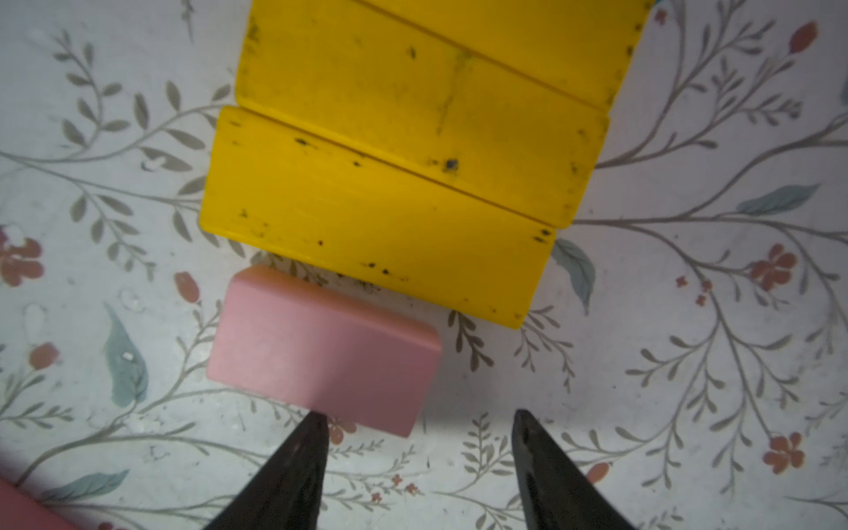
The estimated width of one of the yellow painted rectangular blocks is 29 millimeters.
